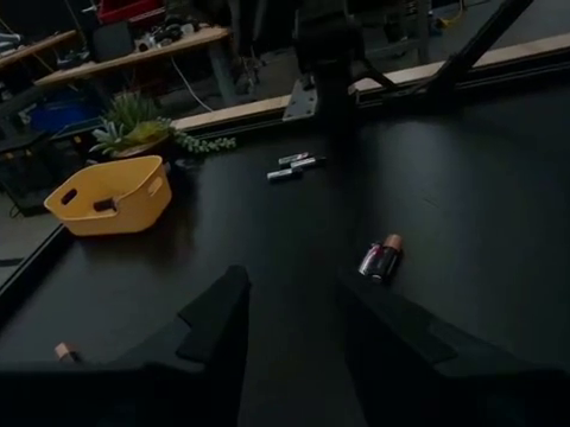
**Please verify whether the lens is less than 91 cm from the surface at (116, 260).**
yep

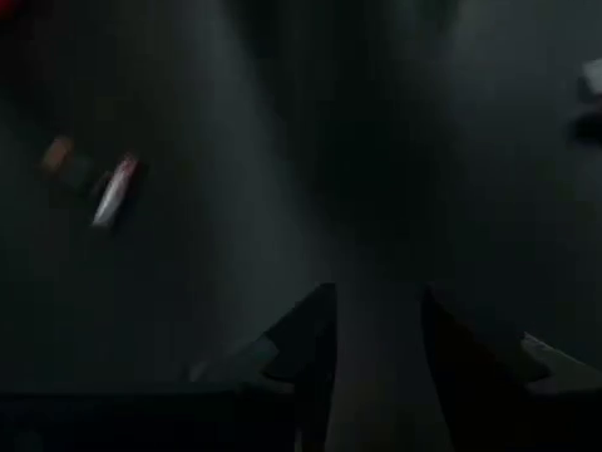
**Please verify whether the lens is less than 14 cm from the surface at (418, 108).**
nope

